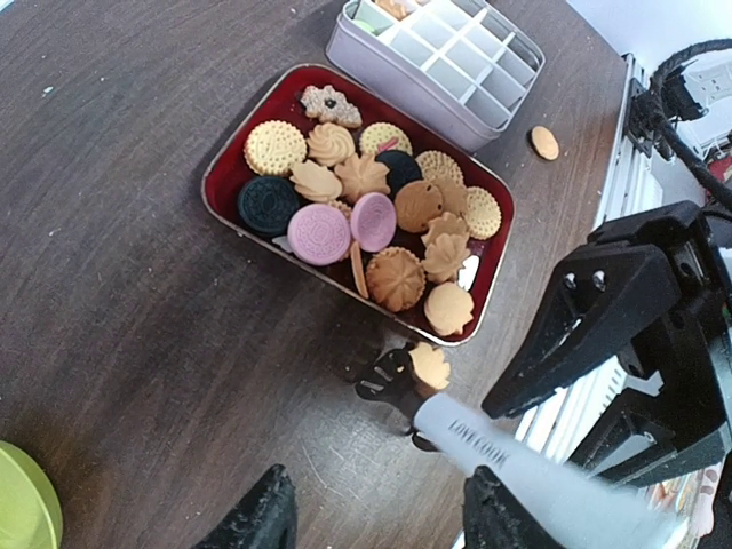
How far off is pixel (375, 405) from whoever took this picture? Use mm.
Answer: Estimated at 281 millimetres.
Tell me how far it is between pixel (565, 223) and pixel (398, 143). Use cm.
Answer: My estimate is 21.1 centimetres.
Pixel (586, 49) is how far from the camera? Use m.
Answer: Pixel (586, 49) sits about 0.510 metres away.
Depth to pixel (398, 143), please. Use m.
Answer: Roughly 0.318 metres.
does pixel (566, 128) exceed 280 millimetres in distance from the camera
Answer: Yes.
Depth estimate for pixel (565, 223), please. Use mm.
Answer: I'd estimate 389 millimetres.
